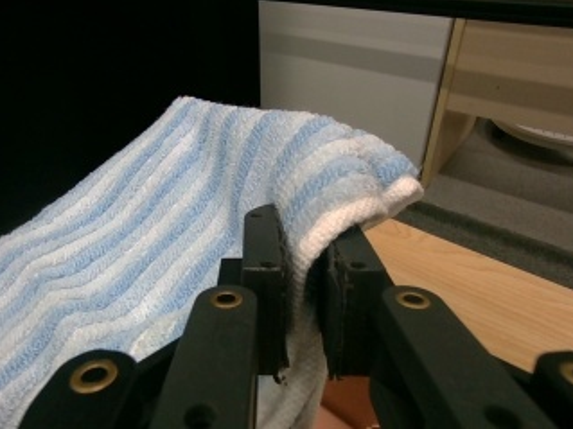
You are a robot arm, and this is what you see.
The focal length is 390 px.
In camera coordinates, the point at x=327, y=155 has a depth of 11.3cm.
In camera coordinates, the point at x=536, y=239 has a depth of 126.1cm.
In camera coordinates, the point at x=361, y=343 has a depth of 7.9cm.
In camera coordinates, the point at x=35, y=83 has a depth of 103.2cm.
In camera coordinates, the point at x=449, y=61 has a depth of 121.4cm.
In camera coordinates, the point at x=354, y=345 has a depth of 7.9cm.
